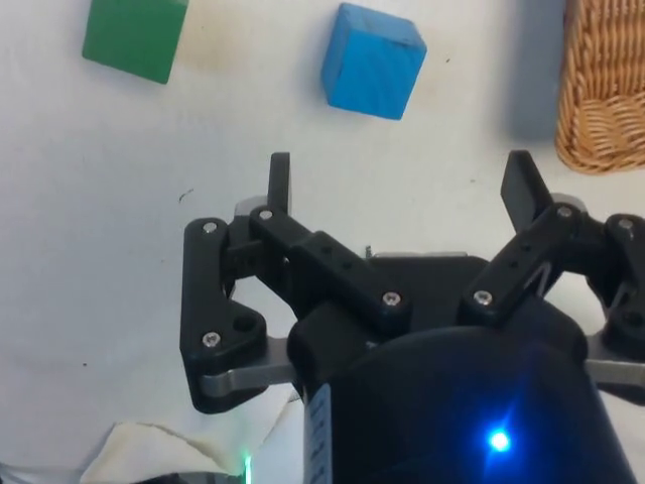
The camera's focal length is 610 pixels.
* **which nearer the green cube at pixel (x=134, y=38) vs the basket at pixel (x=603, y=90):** The green cube
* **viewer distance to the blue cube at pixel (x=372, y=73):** 37 cm
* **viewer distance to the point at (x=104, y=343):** 56 cm
